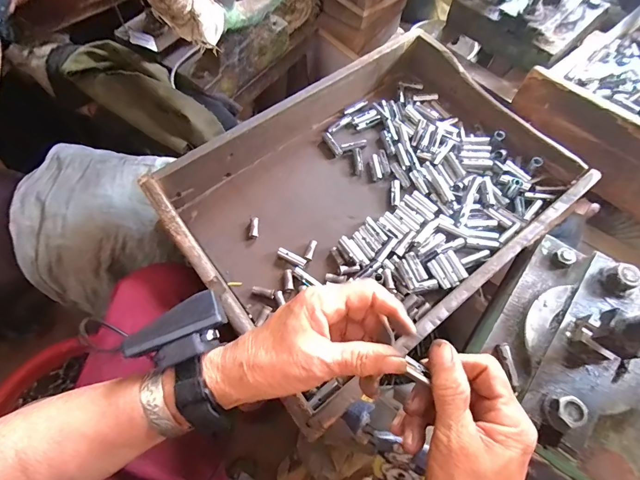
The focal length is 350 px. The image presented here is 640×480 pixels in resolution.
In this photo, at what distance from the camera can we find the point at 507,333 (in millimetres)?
365

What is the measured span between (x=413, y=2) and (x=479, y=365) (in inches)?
56.89

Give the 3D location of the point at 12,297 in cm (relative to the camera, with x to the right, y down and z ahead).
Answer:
(-65.7, 12.3, 74.5)

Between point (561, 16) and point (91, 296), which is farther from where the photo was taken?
point (561, 16)

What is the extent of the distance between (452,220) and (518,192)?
91 millimetres

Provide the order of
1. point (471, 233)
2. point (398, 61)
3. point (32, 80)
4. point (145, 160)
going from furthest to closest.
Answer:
point (32, 80), point (398, 61), point (145, 160), point (471, 233)

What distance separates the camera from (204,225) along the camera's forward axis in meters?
0.45

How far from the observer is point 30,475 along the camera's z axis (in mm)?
232

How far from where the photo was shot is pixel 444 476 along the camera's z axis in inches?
8.35

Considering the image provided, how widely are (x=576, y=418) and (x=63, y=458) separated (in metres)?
0.40

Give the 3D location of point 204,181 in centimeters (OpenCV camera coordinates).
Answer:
(-14.8, -7.5, 44.7)

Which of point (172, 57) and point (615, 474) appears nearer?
point (615, 474)

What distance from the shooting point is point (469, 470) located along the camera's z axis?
20.7 cm

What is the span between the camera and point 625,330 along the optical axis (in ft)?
0.94

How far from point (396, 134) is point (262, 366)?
38.3 cm

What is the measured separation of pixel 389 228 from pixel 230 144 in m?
0.22

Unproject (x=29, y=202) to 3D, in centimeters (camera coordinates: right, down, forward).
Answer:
(-36.1, -4.6, 43.4)

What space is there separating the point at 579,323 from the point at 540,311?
3.4cm

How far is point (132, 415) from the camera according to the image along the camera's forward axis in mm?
246

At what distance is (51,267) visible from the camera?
454mm

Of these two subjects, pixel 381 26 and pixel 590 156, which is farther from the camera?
pixel 381 26

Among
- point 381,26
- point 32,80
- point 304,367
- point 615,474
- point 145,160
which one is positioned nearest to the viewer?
point 304,367

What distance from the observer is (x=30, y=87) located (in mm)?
745
